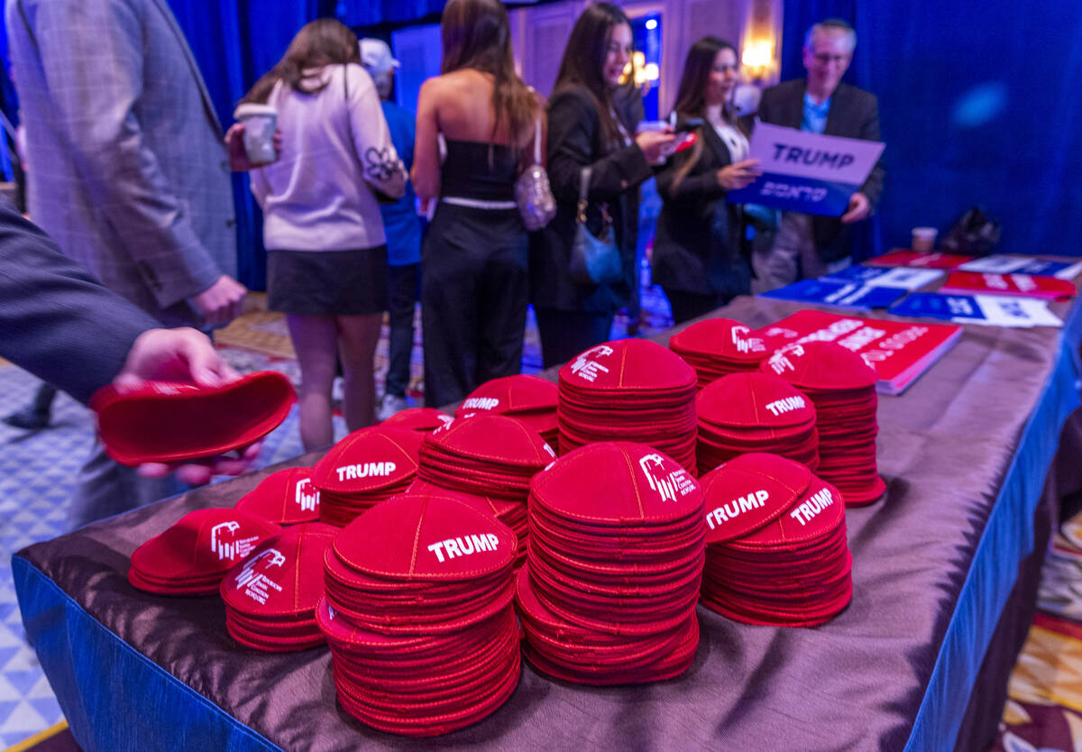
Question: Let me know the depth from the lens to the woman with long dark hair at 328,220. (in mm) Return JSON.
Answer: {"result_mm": 2371}

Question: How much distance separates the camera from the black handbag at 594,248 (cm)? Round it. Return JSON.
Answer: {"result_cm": 263}

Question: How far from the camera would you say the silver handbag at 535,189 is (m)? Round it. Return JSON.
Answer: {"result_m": 2.49}

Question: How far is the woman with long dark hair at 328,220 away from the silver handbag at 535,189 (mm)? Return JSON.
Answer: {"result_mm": 620}

